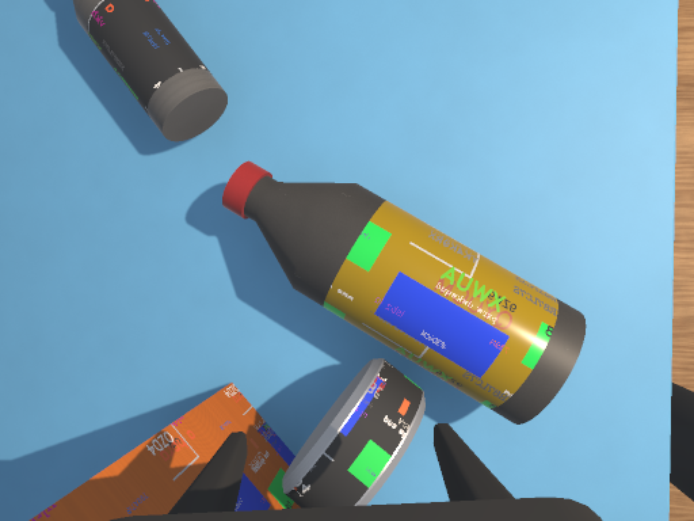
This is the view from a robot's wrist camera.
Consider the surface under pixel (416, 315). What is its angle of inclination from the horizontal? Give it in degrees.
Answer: 16°
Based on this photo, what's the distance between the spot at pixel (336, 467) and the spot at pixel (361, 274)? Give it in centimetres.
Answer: 8.8 cm
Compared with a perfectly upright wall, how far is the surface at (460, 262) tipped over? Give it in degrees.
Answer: 45°
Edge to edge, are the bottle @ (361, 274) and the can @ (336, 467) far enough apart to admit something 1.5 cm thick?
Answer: No
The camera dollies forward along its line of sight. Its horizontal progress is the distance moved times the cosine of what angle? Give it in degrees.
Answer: 83°
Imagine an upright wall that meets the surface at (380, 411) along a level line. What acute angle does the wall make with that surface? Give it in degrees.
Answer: 48°
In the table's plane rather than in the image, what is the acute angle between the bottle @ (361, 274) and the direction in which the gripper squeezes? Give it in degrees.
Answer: 33°
